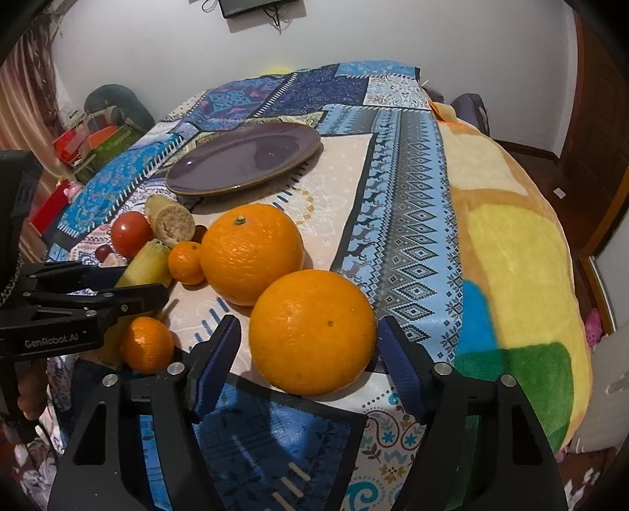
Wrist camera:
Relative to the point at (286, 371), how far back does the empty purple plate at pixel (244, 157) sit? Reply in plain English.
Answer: Around 0.178 meters, I think.
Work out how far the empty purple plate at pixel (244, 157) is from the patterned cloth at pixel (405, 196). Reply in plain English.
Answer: Around 0.195 meters.
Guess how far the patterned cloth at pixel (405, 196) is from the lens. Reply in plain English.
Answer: The patterned cloth at pixel (405, 196) sits about 0.194 meters away.
